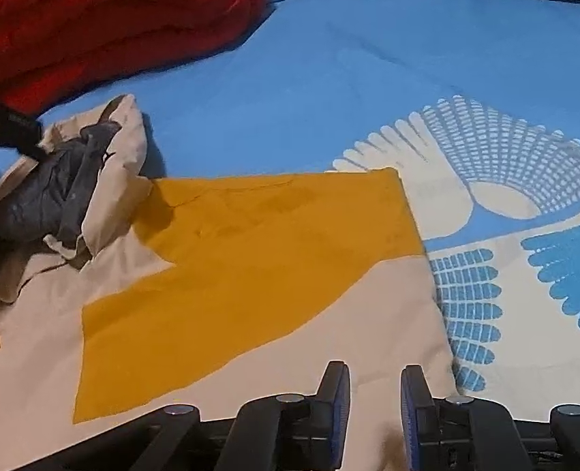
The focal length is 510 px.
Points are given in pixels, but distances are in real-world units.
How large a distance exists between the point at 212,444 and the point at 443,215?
30.3 cm

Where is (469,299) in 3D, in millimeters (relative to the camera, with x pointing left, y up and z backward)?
(-111, -40, -300)

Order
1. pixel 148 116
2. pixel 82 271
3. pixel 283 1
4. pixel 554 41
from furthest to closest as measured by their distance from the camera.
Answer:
pixel 283 1 → pixel 148 116 → pixel 554 41 → pixel 82 271

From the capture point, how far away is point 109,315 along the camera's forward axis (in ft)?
1.122

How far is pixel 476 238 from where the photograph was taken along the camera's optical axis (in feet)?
1.094

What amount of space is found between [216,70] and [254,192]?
0.295 meters

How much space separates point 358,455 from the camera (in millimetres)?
212

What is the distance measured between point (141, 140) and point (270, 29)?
0.317 m

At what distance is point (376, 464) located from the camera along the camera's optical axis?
0.207 m

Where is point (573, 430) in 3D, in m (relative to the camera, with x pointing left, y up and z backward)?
(-0.048, -0.034, -0.074)

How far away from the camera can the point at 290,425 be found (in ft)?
0.318

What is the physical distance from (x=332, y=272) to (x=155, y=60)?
514 mm

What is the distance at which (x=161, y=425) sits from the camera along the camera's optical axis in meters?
0.087

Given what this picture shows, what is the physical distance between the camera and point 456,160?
1.297 feet

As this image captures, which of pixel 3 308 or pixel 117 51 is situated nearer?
pixel 3 308

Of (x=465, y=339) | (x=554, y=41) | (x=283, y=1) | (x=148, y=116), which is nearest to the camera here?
(x=465, y=339)

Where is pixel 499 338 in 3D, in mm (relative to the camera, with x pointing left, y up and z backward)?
(-121, -60, -276)

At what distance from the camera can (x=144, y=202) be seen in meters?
0.407

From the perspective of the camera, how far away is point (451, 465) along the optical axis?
87 mm

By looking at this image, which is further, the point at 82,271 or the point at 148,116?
the point at 148,116

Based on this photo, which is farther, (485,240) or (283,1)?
(283,1)

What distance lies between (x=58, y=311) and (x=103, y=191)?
0.100 metres

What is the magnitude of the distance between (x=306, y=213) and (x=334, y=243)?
0.048 m
